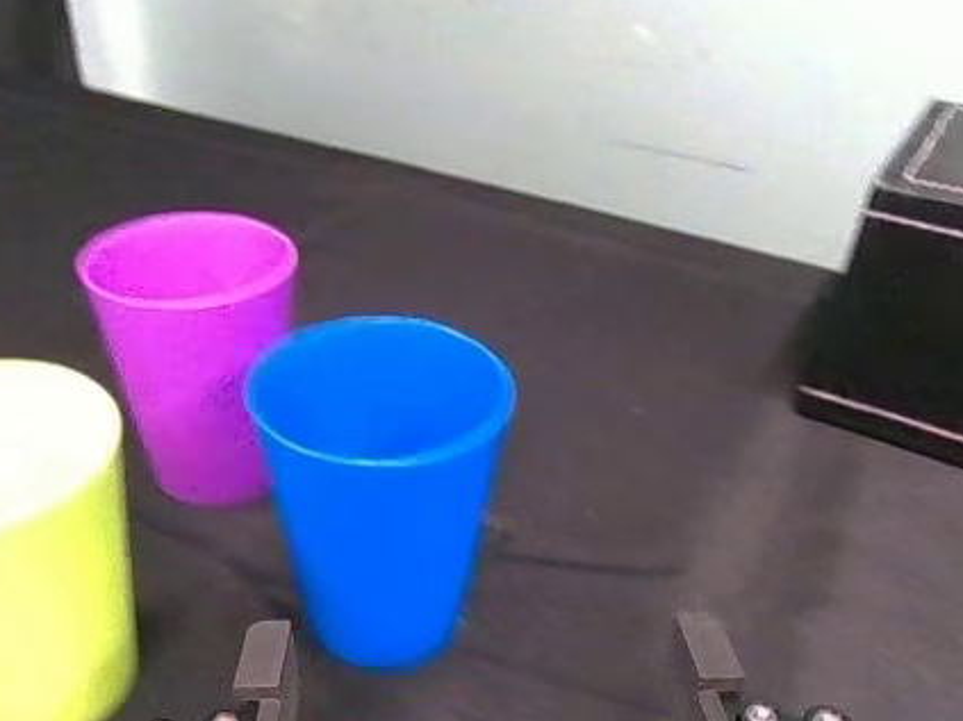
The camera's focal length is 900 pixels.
(1) What depth would a depth sensor at the camera report for the purple cup at 192,346? Roughly is fine.
Solution: Looks like 10 inches.
(2) Any idea how wide the blue cup at 376,474 is? Roughly is fine.
Solution: Around 2 inches, I'd say.
(3) What's the distance from my viewpoint to the blue cup at 376,474? Roughly is fine.
Solution: Roughly 8 inches.
(4) How long is the blue cup at 376,474? Roughly is fine.
Solution: Estimated 4 inches.
